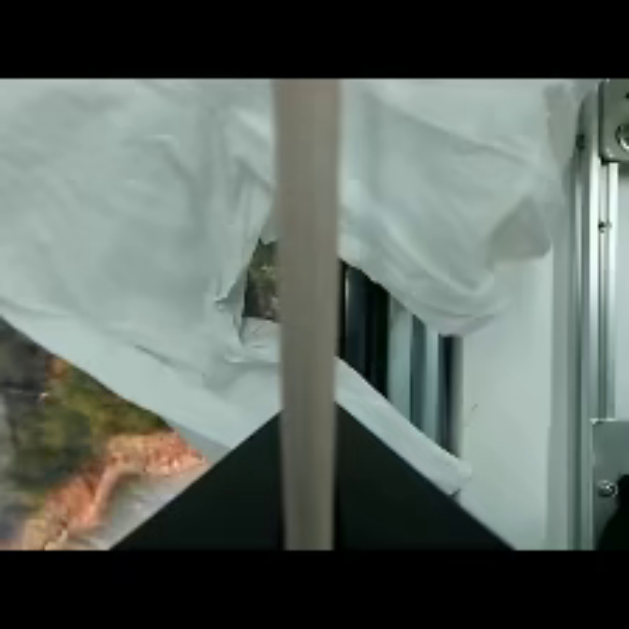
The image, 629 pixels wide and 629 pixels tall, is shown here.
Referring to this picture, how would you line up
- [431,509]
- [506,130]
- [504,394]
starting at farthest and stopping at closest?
[504,394]
[506,130]
[431,509]

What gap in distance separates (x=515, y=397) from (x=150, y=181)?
22.9cm

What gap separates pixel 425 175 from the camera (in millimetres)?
260

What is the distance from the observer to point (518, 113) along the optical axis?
0.256 m

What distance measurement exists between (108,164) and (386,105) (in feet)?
0.378

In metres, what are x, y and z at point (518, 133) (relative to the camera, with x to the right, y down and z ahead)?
(0.085, -0.073, 0.256)

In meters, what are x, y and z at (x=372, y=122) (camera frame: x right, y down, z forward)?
(0.029, -0.075, 0.250)

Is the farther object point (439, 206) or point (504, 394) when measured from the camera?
point (504, 394)

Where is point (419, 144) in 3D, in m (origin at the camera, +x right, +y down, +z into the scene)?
(0.048, -0.068, 0.254)

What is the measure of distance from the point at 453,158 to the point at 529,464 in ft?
0.654

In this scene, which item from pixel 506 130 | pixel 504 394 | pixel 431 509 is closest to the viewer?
pixel 431 509

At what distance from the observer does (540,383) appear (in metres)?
0.379

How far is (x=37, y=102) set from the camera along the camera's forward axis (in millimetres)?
263

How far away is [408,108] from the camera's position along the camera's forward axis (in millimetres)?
246

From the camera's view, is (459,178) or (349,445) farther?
(459,178)

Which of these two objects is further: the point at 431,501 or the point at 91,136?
the point at 91,136

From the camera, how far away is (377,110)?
24.7 centimetres

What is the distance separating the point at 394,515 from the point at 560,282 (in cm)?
30.3

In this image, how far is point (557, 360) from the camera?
383 mm

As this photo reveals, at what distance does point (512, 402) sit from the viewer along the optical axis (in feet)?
1.232

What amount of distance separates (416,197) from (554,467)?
0.201 metres

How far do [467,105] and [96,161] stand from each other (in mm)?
148

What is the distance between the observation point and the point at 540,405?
0.379m
